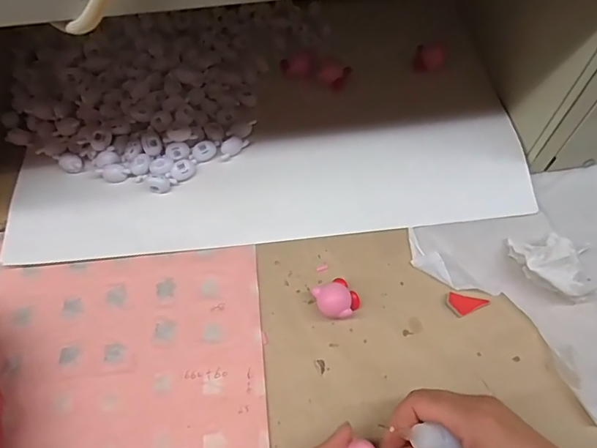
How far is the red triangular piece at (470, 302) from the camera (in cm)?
38.1
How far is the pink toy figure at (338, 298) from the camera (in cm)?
38.0
